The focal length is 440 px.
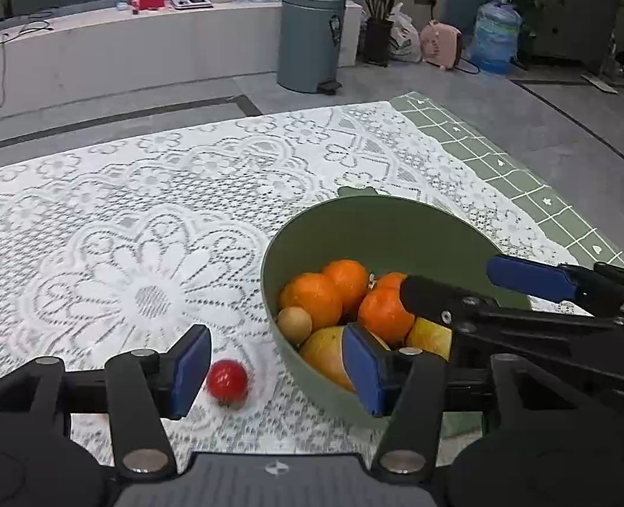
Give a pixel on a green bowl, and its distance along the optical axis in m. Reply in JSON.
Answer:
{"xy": [385, 225], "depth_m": 0.372}

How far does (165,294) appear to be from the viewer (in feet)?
1.186

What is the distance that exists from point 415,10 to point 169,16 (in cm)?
143.5

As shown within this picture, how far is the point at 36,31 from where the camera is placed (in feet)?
4.019

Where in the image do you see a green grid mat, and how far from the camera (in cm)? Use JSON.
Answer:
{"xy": [509, 166], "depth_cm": 60.0}

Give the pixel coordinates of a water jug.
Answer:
(497, 34)

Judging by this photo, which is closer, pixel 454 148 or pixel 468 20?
pixel 454 148

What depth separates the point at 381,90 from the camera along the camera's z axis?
1795 millimetres

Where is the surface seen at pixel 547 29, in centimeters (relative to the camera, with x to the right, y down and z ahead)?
(158.1, -142.4, 228.7)

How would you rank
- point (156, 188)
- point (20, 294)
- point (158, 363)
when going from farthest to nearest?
point (156, 188)
point (20, 294)
point (158, 363)

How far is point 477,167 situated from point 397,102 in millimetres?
205

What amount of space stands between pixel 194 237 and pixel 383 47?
1.880 metres

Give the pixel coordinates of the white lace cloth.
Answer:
(68, 249)

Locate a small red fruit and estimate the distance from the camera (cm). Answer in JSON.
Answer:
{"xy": [228, 381], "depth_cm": 28.9}

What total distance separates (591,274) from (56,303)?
396 mm

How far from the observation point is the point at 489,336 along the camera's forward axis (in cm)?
14.2

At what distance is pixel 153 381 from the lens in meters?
0.097

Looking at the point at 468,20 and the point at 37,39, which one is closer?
the point at 37,39

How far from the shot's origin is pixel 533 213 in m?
0.519

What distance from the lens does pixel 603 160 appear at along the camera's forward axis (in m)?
1.669

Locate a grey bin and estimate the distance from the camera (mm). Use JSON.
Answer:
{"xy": [310, 37], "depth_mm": 1512}

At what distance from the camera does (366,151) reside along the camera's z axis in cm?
57.1

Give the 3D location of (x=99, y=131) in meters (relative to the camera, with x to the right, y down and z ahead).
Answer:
(-0.717, -0.412, 1.321)
